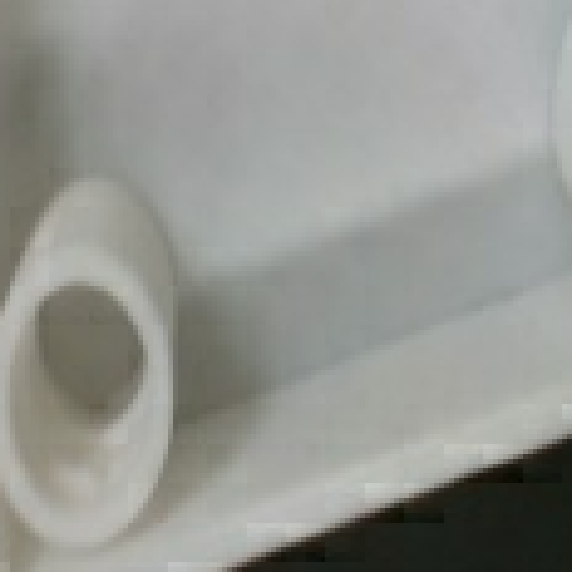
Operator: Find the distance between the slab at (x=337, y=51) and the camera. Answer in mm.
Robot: 158 mm.
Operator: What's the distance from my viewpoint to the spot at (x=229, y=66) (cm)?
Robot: 15.6 cm.
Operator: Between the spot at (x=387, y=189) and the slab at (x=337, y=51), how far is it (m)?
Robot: 0.020 m.
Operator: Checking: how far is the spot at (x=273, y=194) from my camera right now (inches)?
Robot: 6.4 in.
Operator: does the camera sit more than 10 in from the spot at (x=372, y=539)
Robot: Nope.
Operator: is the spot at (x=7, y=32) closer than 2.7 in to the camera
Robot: Nope.
